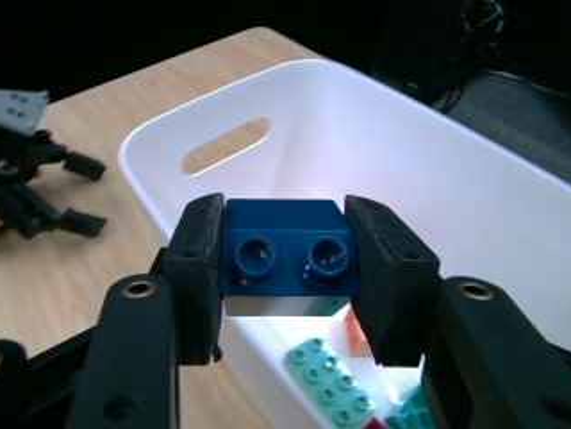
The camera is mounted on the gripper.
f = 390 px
how far apart point (x=197, y=236) and the dark blue two-stud brick seen at (x=286, y=260)
=> Estimated: 2.4 cm.
Camera distance of point (x=197, y=236)?
=> Approximately 8.3 cm.
How far off is the dark blue two-stud brick seen at (x=286, y=260) from whoever took this picture?
=> Its depth is about 9.6 cm.
distance from camera to point (x=173, y=129)?
=> 26.4 cm, roughly.
Depth check: which is nearer the camera, point (x=266, y=267) or point (x=500, y=16)?
=> Closer: point (x=266, y=267)
In this photo, does point (x=418, y=317) lie less than 4 cm from the point the shot was taken from? Write 1 for yes and 0 for no.
=> 0
Range to point (x=206, y=165)?
=> Roughly 43.9 cm from the viewpoint.
Is distance camera to point (x=389, y=83) smaller than 360 cm? Write 1 for yes and 0 for no.
=> 1
